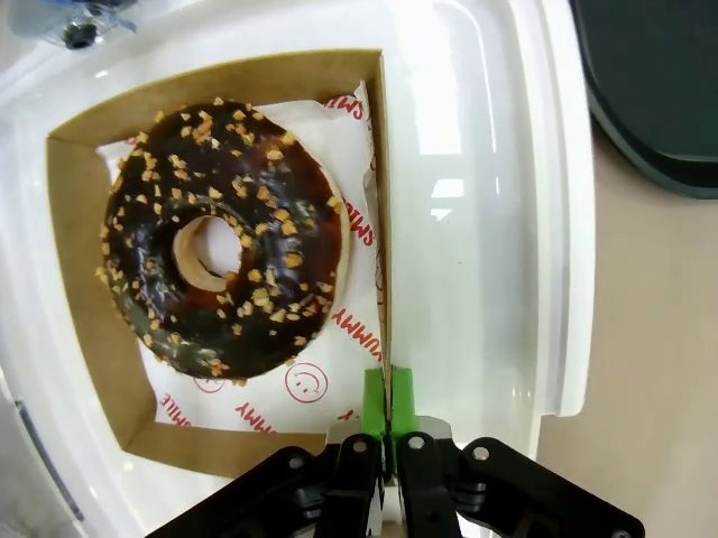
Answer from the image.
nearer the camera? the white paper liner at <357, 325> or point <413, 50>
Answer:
Point <413, 50>, it seems.
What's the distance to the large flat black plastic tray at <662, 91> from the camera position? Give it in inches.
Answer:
Around 4.6 inches.
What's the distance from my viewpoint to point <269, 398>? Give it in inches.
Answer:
Around 6.5 inches.
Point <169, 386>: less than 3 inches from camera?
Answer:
No
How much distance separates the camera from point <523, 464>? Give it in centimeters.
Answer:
The depth is 8.7 centimeters.
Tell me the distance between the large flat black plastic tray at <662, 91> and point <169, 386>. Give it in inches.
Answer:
Around 9.7 inches.
